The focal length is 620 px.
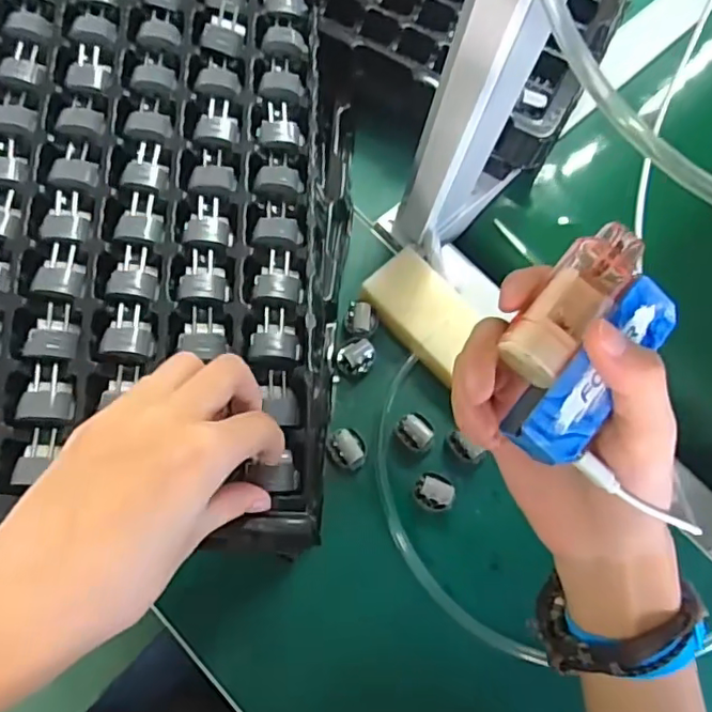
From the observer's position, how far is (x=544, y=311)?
0.23 m

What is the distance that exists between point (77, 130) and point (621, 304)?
0.30 meters

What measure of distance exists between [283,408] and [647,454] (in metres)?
0.17

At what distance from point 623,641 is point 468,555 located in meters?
0.15

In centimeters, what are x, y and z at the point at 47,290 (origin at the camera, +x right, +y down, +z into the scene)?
(-15.8, -3.4, 32.0)

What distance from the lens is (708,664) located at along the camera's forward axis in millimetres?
476

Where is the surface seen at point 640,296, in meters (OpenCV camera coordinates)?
(0.108, -0.022, 0.237)

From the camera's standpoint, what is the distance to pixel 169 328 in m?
0.32

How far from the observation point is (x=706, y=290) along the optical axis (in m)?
0.57

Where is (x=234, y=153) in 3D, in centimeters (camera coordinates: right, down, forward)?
(-6.9, -11.4, 35.2)

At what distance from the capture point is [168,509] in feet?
0.73

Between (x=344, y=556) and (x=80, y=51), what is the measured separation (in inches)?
14.12

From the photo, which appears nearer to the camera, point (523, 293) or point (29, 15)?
point (523, 293)

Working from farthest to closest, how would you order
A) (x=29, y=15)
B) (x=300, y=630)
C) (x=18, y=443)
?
(x=300, y=630), (x=29, y=15), (x=18, y=443)

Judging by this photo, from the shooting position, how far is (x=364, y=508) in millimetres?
436

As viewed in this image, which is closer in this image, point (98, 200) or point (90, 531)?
point (90, 531)

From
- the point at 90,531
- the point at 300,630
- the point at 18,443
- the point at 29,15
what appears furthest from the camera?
the point at 300,630

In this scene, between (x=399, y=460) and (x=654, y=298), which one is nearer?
(x=654, y=298)

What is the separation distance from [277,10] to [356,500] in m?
0.32

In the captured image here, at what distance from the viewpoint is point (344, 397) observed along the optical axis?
45.2 centimetres

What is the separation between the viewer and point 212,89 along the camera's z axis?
1.187ft

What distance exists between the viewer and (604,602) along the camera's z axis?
0.28m

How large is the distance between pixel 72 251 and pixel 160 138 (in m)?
0.08
